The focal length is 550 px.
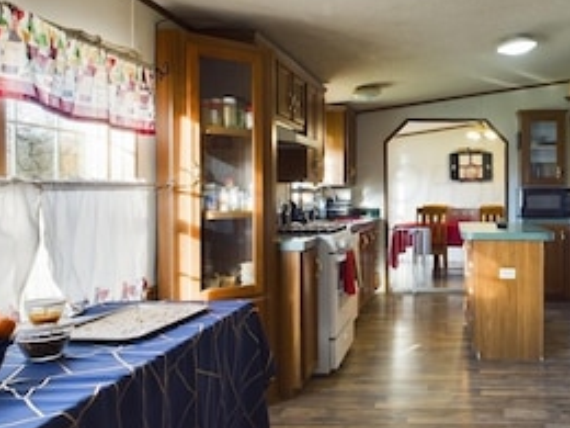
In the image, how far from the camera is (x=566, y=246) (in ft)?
19.0

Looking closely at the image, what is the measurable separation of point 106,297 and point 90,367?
47.6 inches

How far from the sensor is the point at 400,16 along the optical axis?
3.52 metres

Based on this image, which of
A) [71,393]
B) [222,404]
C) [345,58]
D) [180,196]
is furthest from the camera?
[345,58]

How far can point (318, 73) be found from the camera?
5.12 metres

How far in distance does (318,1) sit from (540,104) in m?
4.41

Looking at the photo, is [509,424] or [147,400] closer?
[147,400]

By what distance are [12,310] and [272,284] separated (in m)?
1.47

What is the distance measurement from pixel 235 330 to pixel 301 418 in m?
1.13

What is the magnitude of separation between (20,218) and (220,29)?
1.79 metres

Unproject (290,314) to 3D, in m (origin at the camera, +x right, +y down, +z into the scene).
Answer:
(0.09, 0.61, 3.55)

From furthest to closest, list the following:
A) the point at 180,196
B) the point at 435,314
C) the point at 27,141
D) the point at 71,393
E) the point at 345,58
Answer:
the point at 435,314 > the point at 345,58 > the point at 180,196 > the point at 27,141 > the point at 71,393

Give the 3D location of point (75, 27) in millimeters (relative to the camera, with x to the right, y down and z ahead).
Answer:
(-840, -822, 2726)

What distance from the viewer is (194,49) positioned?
3.31 metres

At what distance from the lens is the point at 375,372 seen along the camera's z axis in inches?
150

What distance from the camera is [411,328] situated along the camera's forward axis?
499 centimetres

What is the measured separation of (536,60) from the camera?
4.93 metres

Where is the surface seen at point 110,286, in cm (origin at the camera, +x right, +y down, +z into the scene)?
(-72, 32, 289)

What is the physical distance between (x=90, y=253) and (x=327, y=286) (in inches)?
63.0

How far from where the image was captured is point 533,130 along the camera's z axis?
20.5 ft

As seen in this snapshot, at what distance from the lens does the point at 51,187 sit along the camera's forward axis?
2542 millimetres

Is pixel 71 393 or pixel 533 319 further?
pixel 533 319

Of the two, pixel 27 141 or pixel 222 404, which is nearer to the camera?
pixel 222 404
